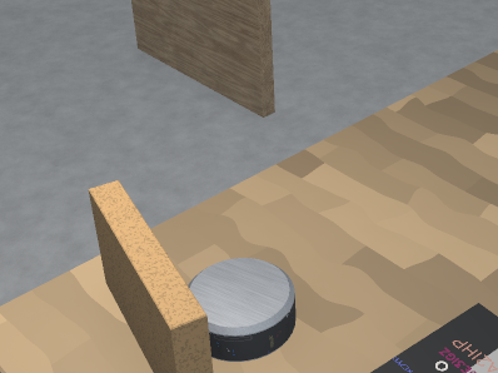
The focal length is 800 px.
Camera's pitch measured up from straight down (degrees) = 55°
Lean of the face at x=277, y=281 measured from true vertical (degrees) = 90°
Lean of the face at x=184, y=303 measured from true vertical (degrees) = 90°
